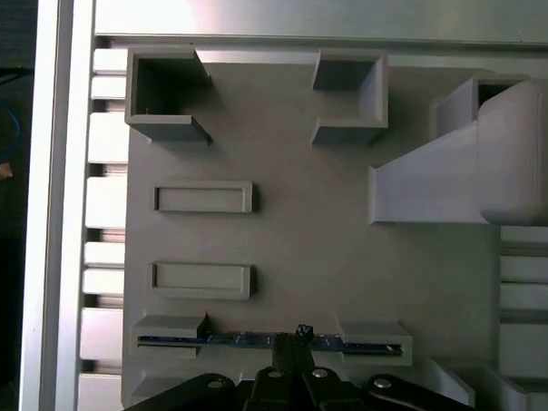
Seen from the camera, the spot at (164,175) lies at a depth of 0.209 metres.
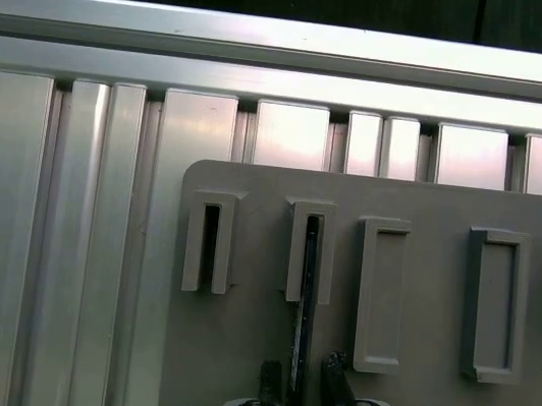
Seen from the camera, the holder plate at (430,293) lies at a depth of 0.163 metres.
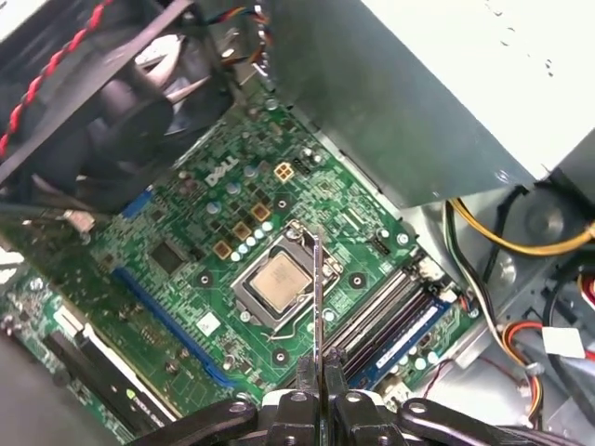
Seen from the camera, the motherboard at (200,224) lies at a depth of 0.256 metres.
